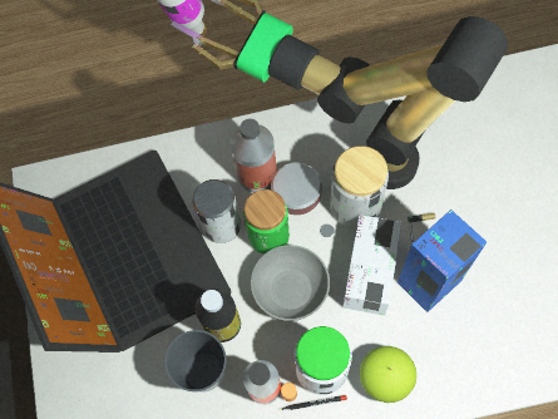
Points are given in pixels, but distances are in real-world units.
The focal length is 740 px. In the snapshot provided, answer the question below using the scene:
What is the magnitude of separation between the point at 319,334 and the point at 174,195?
1.245ft

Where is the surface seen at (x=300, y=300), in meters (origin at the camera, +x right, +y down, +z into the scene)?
(0.034, 0.146, 1.189)

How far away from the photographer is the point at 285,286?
1.199 metres

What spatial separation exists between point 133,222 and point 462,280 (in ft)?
1.794

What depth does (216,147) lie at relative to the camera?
130.5 centimetres

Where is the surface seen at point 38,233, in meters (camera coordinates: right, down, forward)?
(-0.381, 0.039, 1.152)

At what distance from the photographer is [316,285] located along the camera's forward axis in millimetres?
1190

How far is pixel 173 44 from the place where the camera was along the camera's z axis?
2215 mm

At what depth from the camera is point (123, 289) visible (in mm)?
1200

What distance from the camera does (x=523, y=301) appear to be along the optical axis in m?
1.179

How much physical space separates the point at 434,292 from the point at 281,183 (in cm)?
31.3

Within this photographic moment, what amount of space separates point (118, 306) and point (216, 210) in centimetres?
23.7

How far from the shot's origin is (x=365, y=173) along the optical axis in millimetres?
1113

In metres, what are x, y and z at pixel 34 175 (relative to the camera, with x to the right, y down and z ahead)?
(-0.436, -0.062, 1.300)

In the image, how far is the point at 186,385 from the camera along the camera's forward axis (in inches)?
43.31

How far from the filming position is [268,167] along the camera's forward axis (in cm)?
120.0
